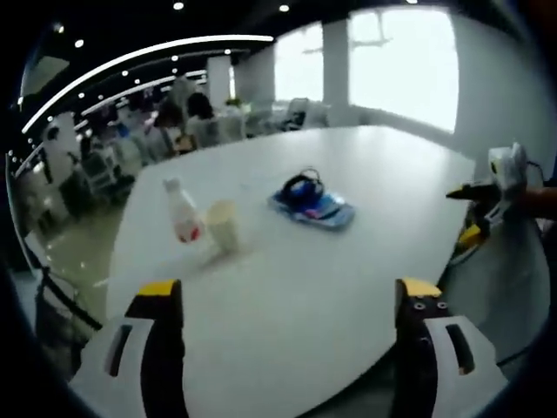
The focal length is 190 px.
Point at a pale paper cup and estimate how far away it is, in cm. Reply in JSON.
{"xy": [224, 237], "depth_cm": 31.8}
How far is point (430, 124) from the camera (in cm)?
160.6
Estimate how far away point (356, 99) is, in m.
2.432
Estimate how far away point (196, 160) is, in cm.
83.3
